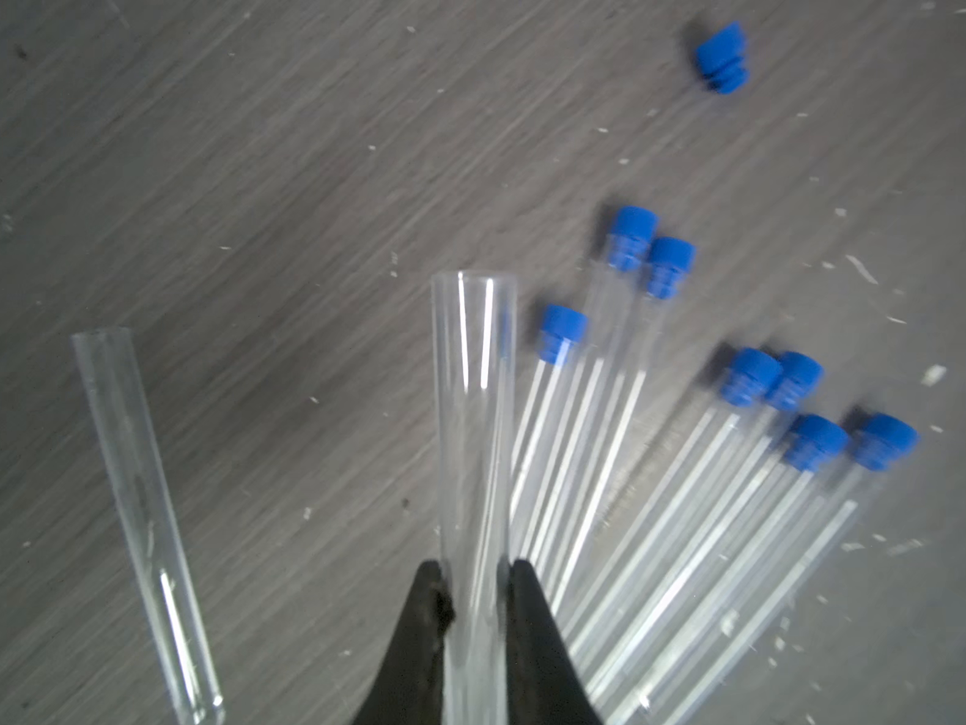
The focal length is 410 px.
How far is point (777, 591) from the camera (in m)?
0.180
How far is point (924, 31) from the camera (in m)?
0.172
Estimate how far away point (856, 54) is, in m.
0.170
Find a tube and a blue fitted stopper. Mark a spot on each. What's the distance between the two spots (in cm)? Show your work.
Tube: pixel (104, 347), depth ≈ 15.3 cm
Blue fitted stopper: pixel (886, 442), depth ≈ 16.7 cm
Difference in the image plane ≈ 31.0 cm
Depth difference = 16.7 - 15.3 = 1.4 cm
Straight-line distance = √(difference in the image plane² + depth difference²) = √(31.0² + 1.4²) = 31.0 cm
